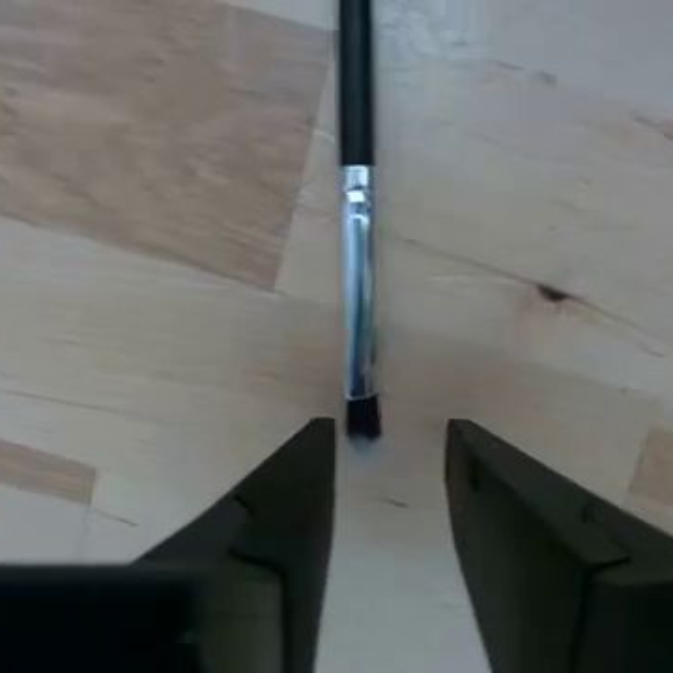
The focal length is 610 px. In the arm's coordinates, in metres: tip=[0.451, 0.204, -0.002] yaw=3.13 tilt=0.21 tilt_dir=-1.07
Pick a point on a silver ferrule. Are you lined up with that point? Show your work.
Silver ferrule: pixel (356, 281)
Spot straight below the gripper: (394, 432)
Error right in the picture: about -0.007 m
Error up in the picture: about 0.028 m
Picture right, in the arm's axes = (cos(yaw), sin(yaw)) = (cos(3.13), sin(3.13)) = (-1.000, 0.012)
Picture up, in the arm's axes = (-sin(yaw), cos(yaw)) = (-0.012, -1.000)
Move = error right * picture right + error up * picture up = -0.007 * (-1.000, 0.012) + 0.028 * (-0.012, -1.000) = (0.007, -0.028) m
Target = tip + move = (0.451, 0.204) + (0.007, -0.028) = (0.458, 0.176) m
Distance to move = sqrt(0.007^2 + (-0.028)^2) = 0.029 m
Lined up (within 0.02 m)? 0.029 >= 0.02, so no
